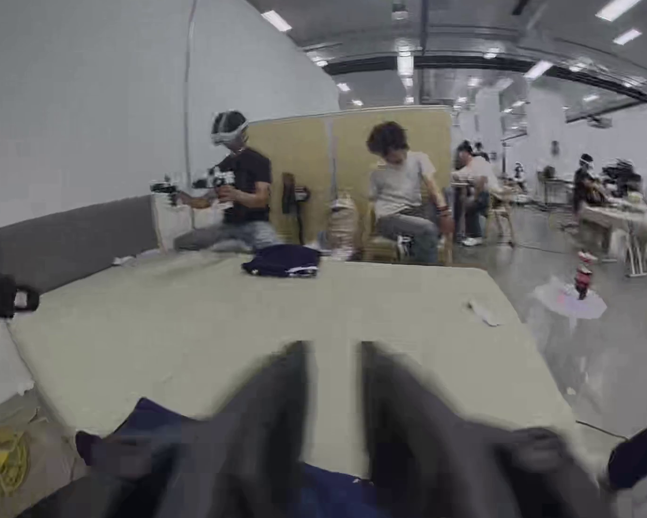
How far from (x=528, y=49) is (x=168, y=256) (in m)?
8.704

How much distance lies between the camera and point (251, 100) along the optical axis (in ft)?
8.501

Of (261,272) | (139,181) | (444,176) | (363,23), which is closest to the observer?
(261,272)

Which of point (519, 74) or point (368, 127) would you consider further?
point (519, 74)

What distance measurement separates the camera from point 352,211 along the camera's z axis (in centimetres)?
208.6

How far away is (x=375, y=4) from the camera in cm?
434.8

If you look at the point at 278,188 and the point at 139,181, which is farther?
the point at 278,188

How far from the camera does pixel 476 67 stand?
476.2 centimetres

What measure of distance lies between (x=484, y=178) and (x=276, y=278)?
9.103ft

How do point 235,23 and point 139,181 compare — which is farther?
point 235,23

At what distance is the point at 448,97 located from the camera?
19.406 ft

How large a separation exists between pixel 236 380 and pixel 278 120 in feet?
7.214

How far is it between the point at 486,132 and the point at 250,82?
6494 mm

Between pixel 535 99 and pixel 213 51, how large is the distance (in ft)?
26.210

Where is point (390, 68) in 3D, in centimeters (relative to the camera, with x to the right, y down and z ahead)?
(173.0, -486.7, 556.1)

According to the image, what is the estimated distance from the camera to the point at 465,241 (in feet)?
9.816

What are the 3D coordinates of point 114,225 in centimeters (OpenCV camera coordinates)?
(-127.2, -17.1, 129.5)

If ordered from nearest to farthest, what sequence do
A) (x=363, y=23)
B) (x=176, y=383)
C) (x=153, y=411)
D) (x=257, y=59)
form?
(x=153, y=411), (x=176, y=383), (x=257, y=59), (x=363, y=23)

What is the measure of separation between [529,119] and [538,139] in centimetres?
61.5

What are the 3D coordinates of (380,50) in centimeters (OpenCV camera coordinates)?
(151.2, -558.9, 561.6)

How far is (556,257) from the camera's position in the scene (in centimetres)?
230.2

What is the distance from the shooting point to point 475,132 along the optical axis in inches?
236.25

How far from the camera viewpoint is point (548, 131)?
16.492 ft
